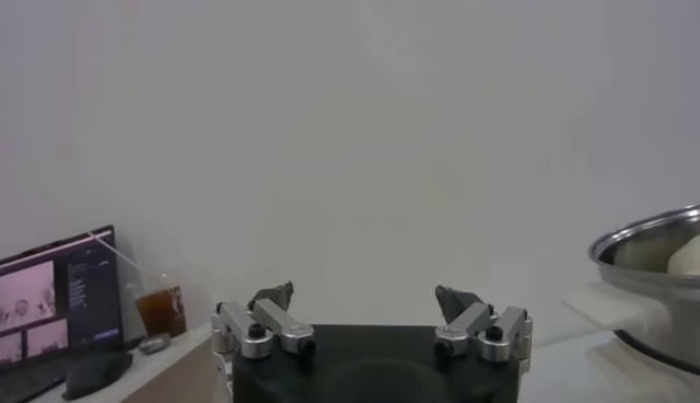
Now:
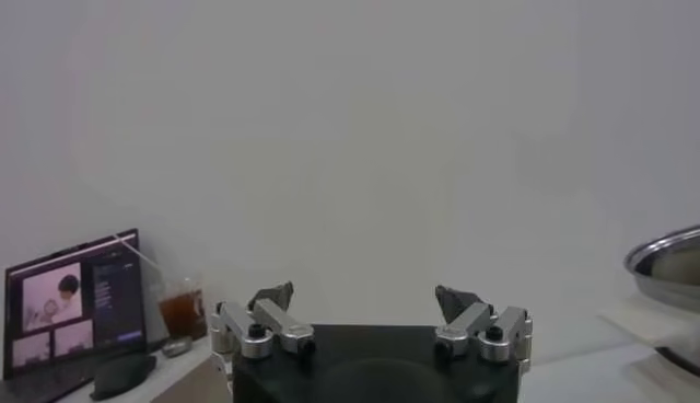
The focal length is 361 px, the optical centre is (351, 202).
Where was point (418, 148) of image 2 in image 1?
[396, 142]
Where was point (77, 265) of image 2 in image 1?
[49, 263]
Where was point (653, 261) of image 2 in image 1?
[615, 250]
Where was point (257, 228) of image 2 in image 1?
[236, 223]
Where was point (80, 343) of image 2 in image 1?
[54, 343]
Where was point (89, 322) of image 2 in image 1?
[63, 321]
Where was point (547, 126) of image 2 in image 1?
[521, 121]
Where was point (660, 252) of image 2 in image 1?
[622, 241]
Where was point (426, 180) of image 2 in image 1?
[403, 174]
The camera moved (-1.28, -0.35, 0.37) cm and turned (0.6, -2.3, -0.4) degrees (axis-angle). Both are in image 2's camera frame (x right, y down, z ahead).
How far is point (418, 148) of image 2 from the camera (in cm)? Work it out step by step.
In image 1: (396, 142)
Lens distortion: small
With the camera's turn undone = (396, 142) rotated by (-0.6, 2.3, 0.4) degrees = (411, 146)
Disparity in x = 411 - 418 = -7 px, too small to triangulate
Depth by eye ~ 67.9 cm
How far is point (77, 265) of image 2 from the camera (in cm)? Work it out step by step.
In image 1: (49, 263)
Lens distortion: small
With the camera's turn undone = (49, 263) rotated by (-0.6, 2.3, 0.4) degrees = (72, 263)
Disparity in x = 72 - 77 = -5 px, too small to triangulate
Depth by eye ~ 82.0 cm
